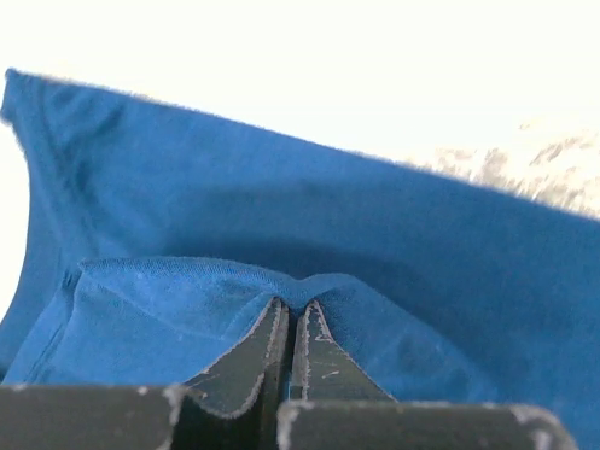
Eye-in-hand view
The surface at 146,302 is how far from the camera? Tell me briefly.
I'd estimate 19.7 cm.

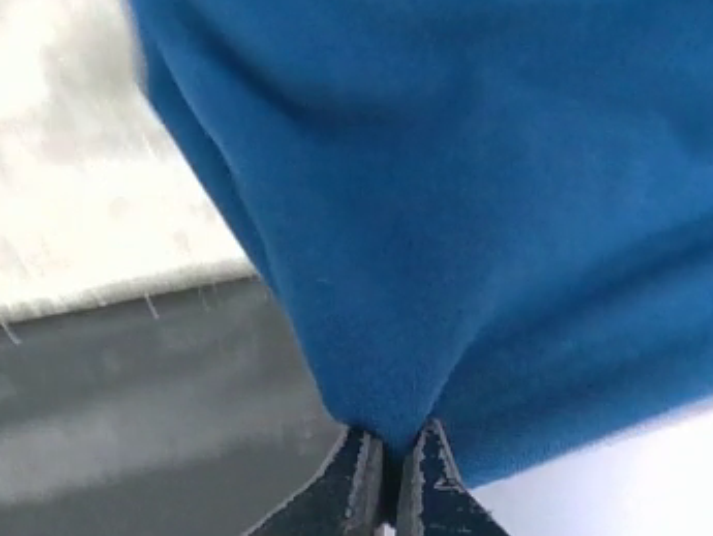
The surface at 271,69 is how far from the camera? Tell me briefly.
I'd estimate 20.4 cm.

